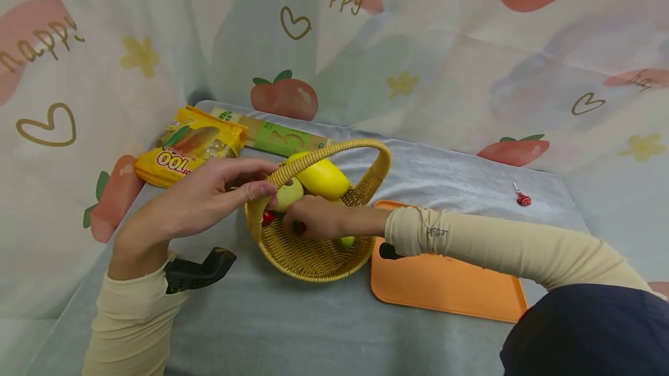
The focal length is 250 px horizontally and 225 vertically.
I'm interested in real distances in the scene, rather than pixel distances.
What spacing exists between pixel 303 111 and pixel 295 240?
348 mm

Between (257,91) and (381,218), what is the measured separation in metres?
0.442

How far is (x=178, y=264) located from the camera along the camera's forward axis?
0.827ft

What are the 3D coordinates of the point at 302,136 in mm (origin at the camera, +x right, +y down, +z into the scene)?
(-44, -128, 565)

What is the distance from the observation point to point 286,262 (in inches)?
16.68

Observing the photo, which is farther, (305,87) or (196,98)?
(196,98)

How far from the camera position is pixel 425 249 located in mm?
288

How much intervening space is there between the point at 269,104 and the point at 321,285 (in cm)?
45.5

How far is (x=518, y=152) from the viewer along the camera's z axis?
663 mm

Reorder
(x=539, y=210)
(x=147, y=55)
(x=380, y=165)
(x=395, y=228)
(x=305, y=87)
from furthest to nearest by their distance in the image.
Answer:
(x=539, y=210), (x=305, y=87), (x=147, y=55), (x=380, y=165), (x=395, y=228)

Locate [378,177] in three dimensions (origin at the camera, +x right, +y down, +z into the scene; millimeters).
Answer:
(83, -18, 375)

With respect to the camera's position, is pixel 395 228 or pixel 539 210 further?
pixel 539 210

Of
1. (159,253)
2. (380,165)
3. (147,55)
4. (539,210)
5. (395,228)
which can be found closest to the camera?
(159,253)

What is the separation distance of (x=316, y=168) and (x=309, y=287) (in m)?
0.222

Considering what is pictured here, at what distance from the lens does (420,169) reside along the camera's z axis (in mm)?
620

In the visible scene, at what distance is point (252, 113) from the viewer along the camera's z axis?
598 millimetres

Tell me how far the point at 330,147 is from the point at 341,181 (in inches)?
7.65

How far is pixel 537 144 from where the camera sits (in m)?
0.632

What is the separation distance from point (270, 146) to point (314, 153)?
12.65 inches

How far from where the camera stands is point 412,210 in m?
0.301

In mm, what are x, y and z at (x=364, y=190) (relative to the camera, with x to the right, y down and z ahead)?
(72, 4, 430)

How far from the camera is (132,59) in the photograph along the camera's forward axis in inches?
15.57
